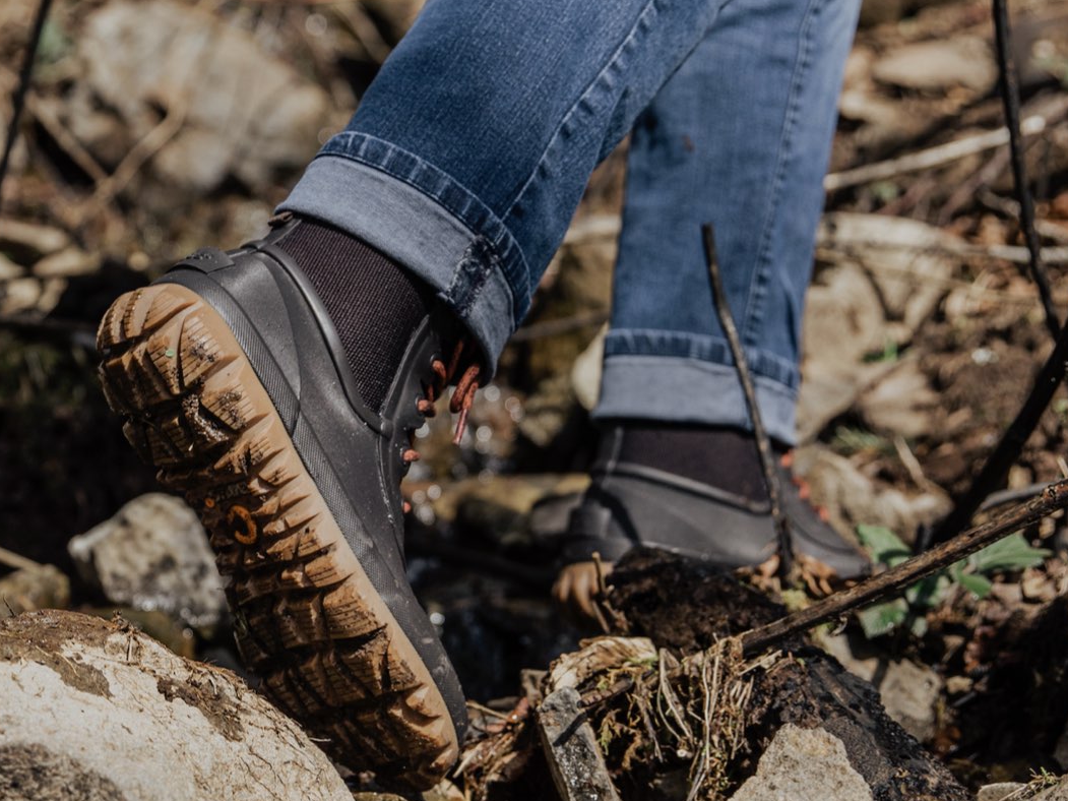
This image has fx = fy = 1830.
As far as I can tell, the brown shoelace at <454, 399> is 99 cm from the camera.
Along its longest axis, the lugged rubber outsole at <271, 539> measures 28 cm.
